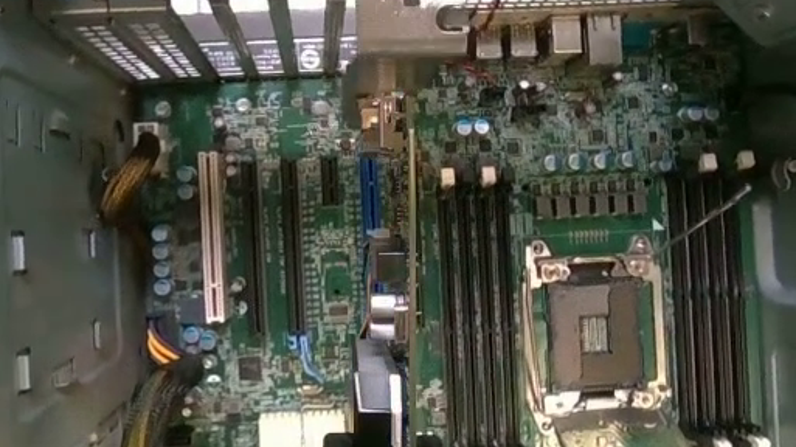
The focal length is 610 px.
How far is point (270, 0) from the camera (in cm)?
21.4
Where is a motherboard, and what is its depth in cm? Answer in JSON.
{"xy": [581, 357], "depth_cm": 32.0}
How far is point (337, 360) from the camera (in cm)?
31.9
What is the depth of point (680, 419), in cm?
32.1
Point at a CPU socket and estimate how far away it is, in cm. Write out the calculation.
Location: (588, 309)
Opposite edges: (590, 256), (599, 408)
Size in pixels = sqrt((599 - 590)**2 + (408 - 256)**2) = 152 px
Actual size ~ 7.9 cm
Distance from the camera = focal length * actual size / size in pixels = 610 * 7.9 / 152 = 31.7 cm
